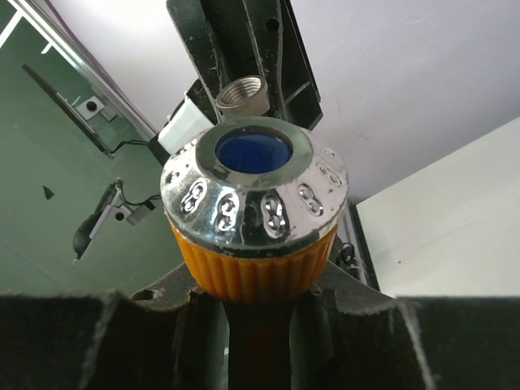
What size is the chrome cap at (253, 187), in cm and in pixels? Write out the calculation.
Physical size: about 3.8 cm
Edge pixels: (161, 187), (347, 187)
Size in the image = 347 - 161 = 186 px
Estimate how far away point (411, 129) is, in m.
0.737
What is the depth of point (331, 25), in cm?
64.7
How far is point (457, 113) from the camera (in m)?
0.706
